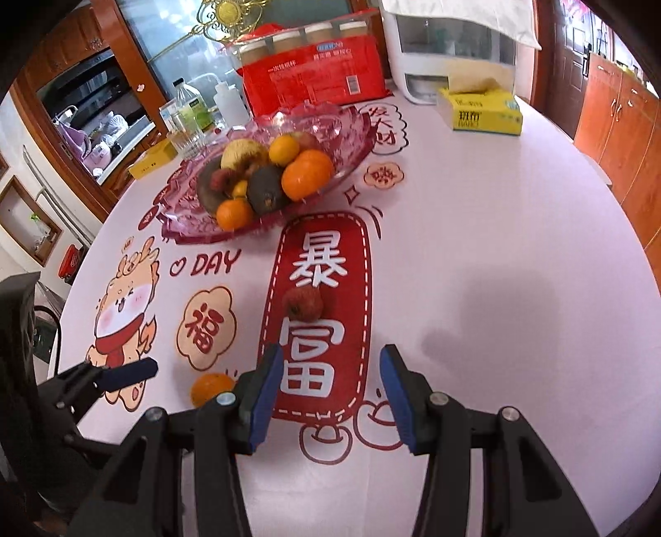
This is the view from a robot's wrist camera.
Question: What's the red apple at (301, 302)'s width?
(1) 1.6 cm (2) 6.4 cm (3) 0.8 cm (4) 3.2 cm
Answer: 4

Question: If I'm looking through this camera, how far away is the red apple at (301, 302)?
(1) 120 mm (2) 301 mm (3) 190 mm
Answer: 3

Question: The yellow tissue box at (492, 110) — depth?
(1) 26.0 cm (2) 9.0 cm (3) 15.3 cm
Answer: 1

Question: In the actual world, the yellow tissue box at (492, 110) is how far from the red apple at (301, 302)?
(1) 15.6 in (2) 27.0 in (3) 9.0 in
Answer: 1

